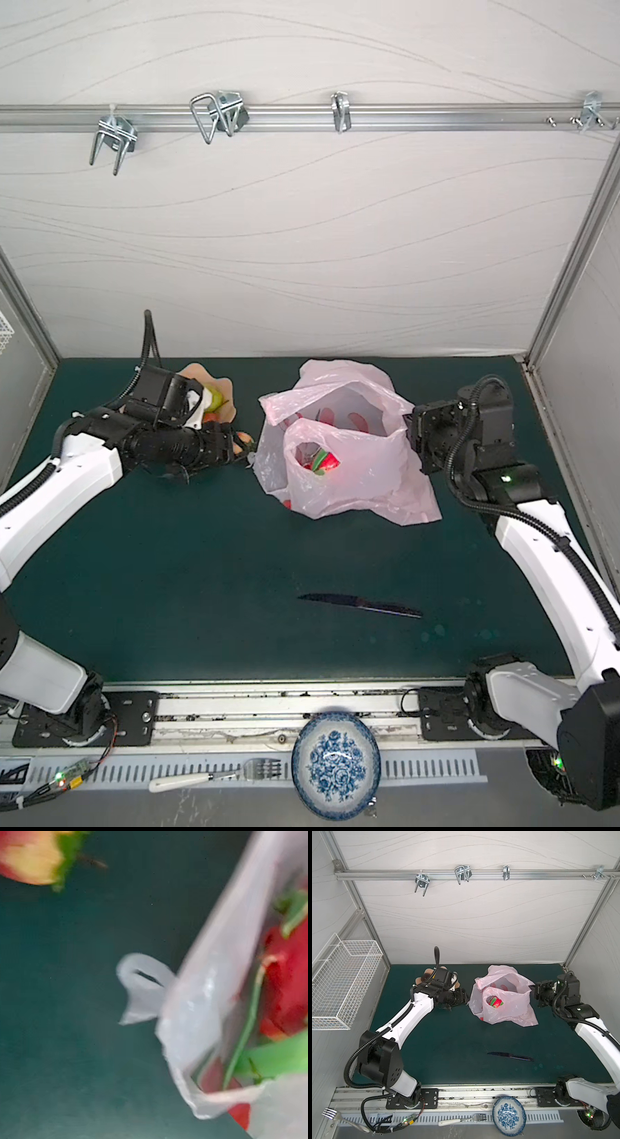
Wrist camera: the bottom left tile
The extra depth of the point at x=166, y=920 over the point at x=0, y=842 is 68 mm.
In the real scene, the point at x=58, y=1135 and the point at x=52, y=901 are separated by 133 mm, point to point.
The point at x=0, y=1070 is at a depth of 236 mm.
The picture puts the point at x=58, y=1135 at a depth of 248 mm.
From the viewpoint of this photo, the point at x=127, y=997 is 264 mm away.
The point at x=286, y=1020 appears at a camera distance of 249 mm.
